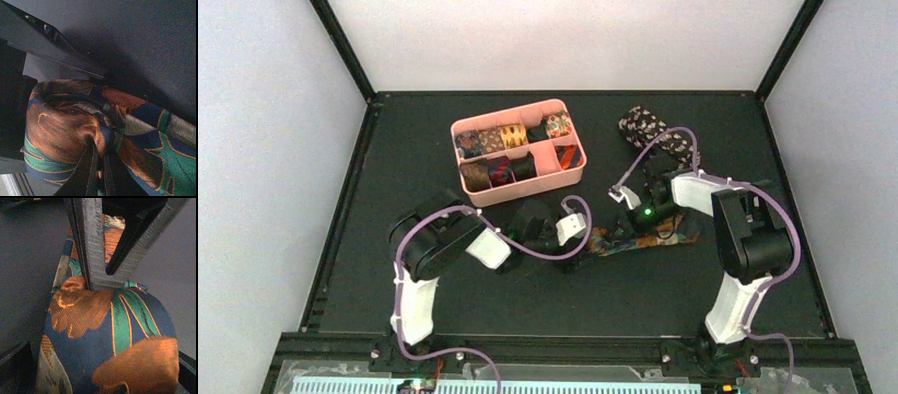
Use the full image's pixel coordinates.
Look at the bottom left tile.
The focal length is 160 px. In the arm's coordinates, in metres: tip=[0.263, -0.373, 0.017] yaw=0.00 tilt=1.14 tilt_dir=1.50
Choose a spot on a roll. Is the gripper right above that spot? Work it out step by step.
Roll: at (117, 337)
Spot straight below the gripper: (93, 352)
Error right in the image ≈ 0.005 m
Error up in the image ≈ -0.005 m (measured parallel to the ground, though from here the point appears above the landing spot)
Image right, in the arm's axes = (cos(yaw), sin(yaw)) = (cos(0.00), sin(0.00)) = (1.000, 0.000)
Image up, in the arm's axes = (-sin(yaw), cos(yaw)) = (0.000, 1.000)
Move = error right · image right + error up · image up = 0.005 · (1.000, 0.000) + (-0.005) · (0.000, 1.000) = (0.005, -0.005) m
Goal = tip + move = (0.263, -0.373) + (0.005, -0.005) = (0.268, -0.378) m
Length of the move = √(0.005² + (-0.005)²) = 0.007 m
Lined up (within 0.02 m)? 0.007 < 0.02, so yes
